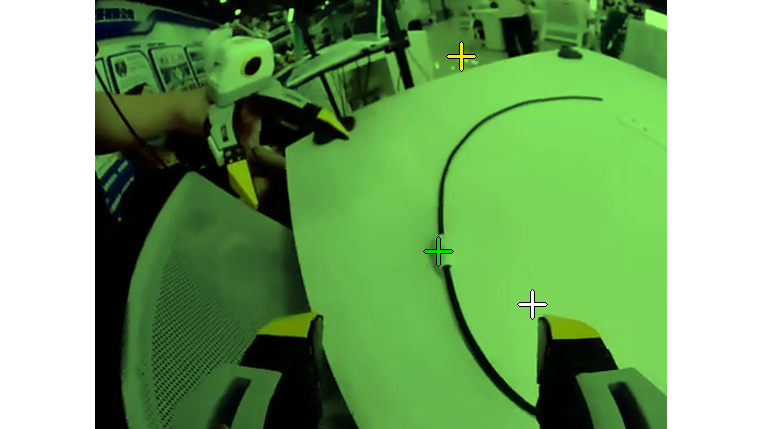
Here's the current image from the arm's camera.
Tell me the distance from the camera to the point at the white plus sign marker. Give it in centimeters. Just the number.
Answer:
17.1
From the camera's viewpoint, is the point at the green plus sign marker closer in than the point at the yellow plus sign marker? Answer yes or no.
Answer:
yes
